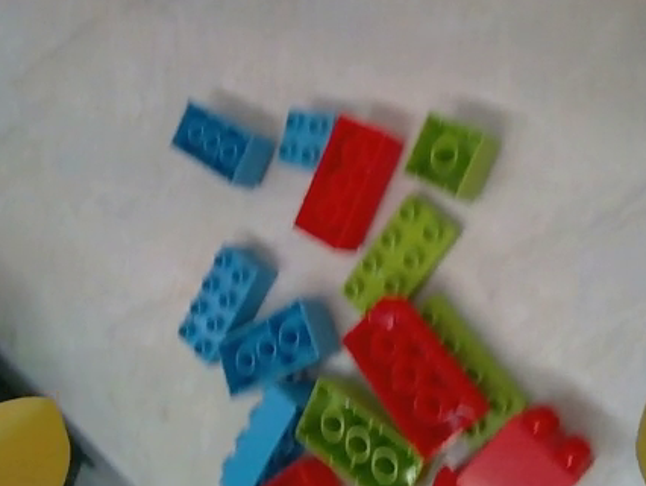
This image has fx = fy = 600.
1. What's the straight-line gap from fingertip to the lime brick at pixel (454, 154)?
about 19.5cm
2. How far does the small blue brick at pixel (214, 138) sit to either side of the jaws?
left by 7.8cm
3. How far am I from the green lego at pixel (341, 430), measured at the fingertips?
about 20.0cm
4. Distance the end effector must still advance to draw level with the small blue brick at pixel (214, 138)?
about 26.8cm
